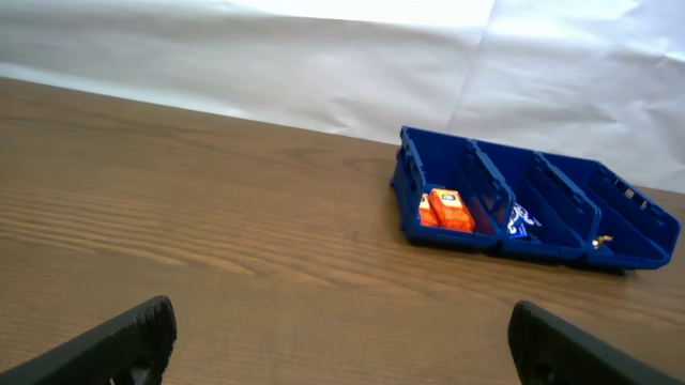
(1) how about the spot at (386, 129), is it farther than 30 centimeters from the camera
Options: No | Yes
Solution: Yes
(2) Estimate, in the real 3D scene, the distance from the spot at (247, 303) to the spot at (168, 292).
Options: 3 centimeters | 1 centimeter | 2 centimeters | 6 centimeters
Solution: 6 centimeters
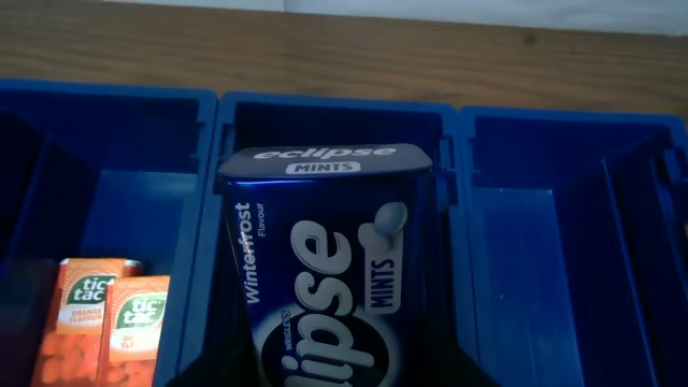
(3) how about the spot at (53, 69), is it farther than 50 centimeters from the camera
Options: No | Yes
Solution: No
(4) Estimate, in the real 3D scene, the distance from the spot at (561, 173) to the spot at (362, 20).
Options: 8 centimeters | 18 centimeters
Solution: 18 centimeters
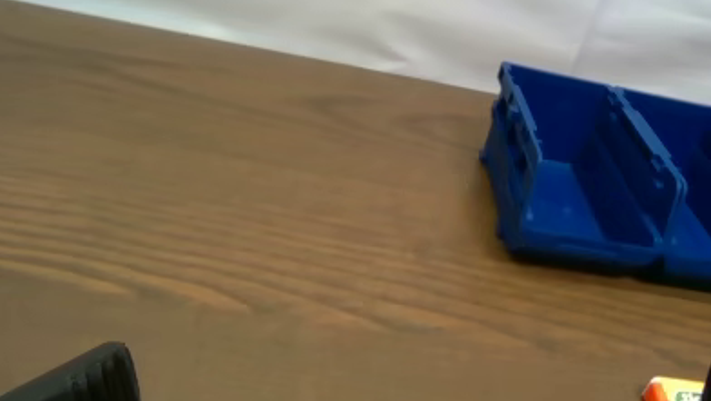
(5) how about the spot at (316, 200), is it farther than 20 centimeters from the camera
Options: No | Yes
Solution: Yes
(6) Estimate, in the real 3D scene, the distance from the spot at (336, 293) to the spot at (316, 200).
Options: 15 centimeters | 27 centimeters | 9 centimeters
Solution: 9 centimeters
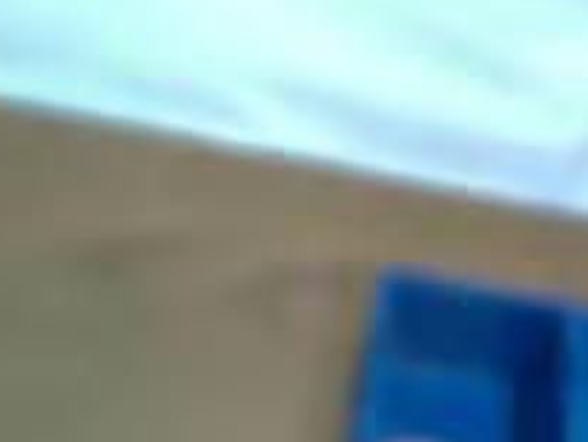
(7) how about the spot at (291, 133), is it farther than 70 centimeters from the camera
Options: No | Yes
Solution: No
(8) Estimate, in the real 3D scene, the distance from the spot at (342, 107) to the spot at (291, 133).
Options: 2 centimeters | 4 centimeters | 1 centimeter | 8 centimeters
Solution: 4 centimeters
